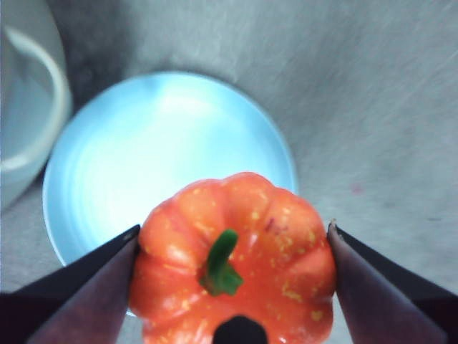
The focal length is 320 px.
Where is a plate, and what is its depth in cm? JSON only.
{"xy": [161, 132], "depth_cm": 28.3}
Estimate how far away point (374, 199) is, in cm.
32.0
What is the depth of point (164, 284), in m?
0.102
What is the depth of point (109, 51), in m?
0.277
